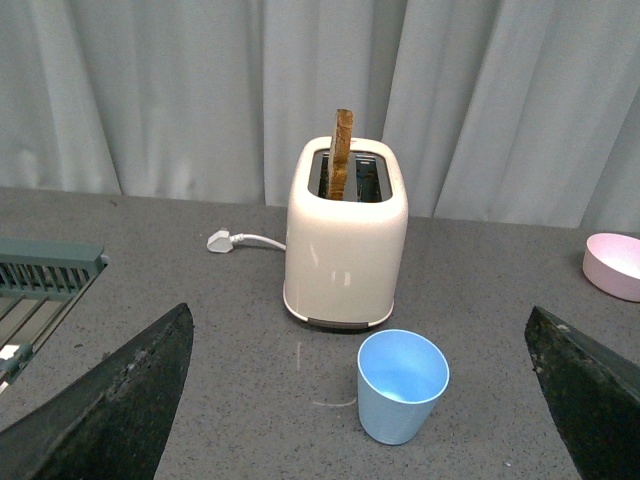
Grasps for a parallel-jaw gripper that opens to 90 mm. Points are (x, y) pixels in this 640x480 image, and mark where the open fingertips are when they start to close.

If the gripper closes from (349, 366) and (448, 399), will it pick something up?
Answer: Yes

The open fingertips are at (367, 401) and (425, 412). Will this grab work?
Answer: No

